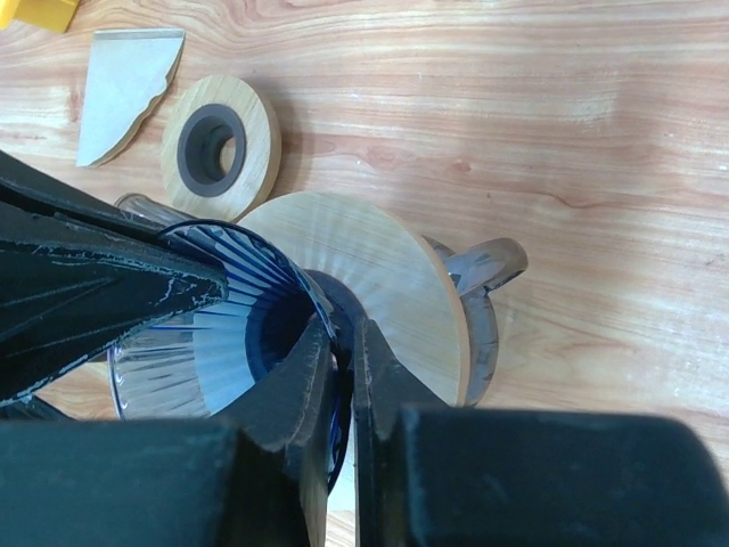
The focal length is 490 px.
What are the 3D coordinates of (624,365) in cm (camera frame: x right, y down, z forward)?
(12.0, 4.2, 23.1)

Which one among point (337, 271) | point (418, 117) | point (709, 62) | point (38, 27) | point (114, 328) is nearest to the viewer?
point (114, 328)

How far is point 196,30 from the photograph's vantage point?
35.3 cm

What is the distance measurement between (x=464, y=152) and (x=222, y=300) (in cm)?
15.8

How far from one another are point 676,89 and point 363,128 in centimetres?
15.5

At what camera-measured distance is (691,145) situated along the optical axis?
21.7 centimetres

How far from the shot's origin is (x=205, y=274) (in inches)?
6.16

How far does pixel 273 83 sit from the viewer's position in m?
0.322

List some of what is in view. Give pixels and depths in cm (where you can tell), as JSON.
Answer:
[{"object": "yellow tray", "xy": [24, 13]}, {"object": "wooden collar", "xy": [382, 275], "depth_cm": 17.1}, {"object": "table", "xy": [662, 149], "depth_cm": 22.2}]

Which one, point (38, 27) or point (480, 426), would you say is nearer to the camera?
point (480, 426)

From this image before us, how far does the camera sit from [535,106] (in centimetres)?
24.6

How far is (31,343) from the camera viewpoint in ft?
0.463

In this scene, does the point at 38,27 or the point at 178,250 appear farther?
the point at 38,27

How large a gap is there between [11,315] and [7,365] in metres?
0.020

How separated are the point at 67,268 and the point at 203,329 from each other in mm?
61

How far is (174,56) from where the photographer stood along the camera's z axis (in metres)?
0.362

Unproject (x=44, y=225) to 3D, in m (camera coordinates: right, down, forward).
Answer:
(-0.081, -0.012, 0.120)

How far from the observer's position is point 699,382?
217 millimetres
